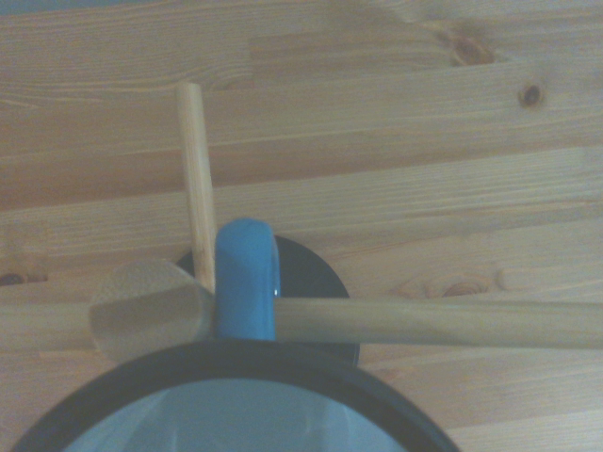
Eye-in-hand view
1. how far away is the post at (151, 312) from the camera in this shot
That's 101 millimeters.
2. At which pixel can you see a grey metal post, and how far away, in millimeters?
This photo doesn't show any grey metal post.
